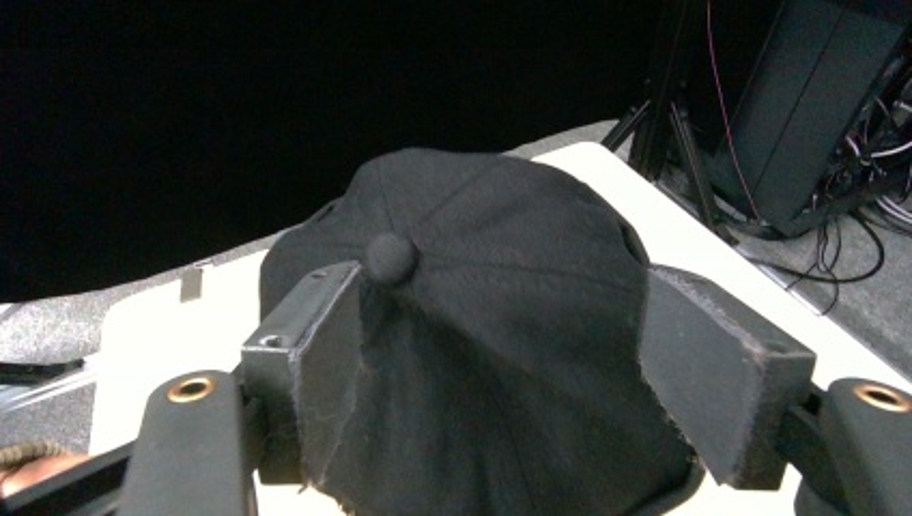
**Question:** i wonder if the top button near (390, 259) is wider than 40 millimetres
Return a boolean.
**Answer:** False

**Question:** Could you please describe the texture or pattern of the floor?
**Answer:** The floor has a speckled grey, carpet-like texture.

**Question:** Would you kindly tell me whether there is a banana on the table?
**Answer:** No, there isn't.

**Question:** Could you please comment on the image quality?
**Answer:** Slightly grainy and soft, with very dark areas.

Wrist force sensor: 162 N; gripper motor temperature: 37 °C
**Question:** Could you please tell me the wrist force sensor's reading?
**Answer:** The wrist force sensor reads 162 N.

